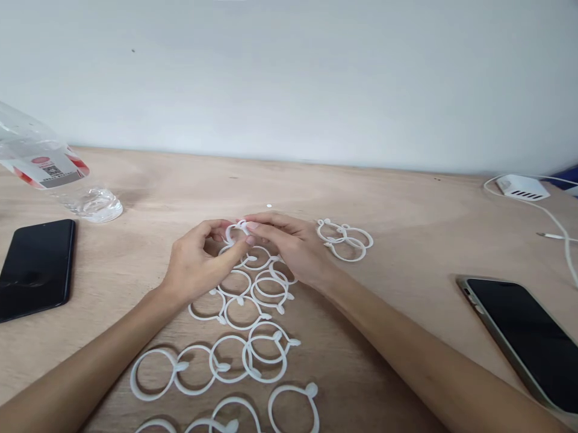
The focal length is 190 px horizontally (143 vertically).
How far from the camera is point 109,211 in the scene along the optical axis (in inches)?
8.99

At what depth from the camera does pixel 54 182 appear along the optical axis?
0.14 meters

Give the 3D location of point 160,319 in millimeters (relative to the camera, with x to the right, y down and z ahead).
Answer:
(-118, 129, 149)

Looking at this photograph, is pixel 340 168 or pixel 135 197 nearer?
pixel 135 197

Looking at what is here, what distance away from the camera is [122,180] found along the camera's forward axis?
0.953 feet

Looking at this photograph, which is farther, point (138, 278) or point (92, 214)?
point (92, 214)

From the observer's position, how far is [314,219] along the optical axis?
1.148ft

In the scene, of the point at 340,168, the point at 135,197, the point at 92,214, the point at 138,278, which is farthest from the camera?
the point at 340,168

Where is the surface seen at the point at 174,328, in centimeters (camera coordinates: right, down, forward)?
(-12.3, 16.5, 17.9)

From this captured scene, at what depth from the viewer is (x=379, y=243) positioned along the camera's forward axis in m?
0.35

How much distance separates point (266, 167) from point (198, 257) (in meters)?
0.31

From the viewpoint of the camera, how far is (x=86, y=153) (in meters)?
0.32

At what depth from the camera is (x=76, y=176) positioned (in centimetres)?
15.1

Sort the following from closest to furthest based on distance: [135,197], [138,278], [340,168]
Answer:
[138,278], [135,197], [340,168]

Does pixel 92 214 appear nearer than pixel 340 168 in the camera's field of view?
Yes

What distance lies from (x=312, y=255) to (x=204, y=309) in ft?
0.50

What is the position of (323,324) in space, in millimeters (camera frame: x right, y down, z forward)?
(36, 165, 241)

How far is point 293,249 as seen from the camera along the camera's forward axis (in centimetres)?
19.3

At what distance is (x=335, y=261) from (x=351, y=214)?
12.6 centimetres

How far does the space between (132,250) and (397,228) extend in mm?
433

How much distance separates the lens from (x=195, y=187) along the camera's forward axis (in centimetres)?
32.7

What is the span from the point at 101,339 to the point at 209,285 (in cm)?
10.7

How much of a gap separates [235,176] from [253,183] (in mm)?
41
